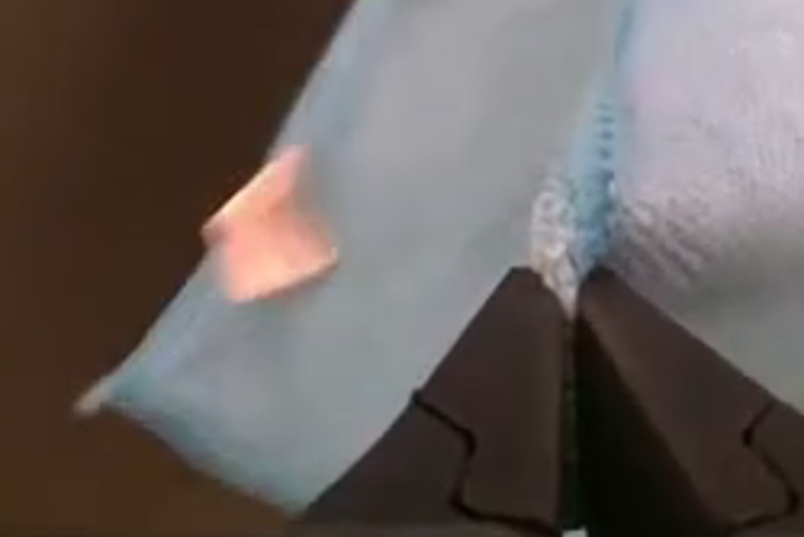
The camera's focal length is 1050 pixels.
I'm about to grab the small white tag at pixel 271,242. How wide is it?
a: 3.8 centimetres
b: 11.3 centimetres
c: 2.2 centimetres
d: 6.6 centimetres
c
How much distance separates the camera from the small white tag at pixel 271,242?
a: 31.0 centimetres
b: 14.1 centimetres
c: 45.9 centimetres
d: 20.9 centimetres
d
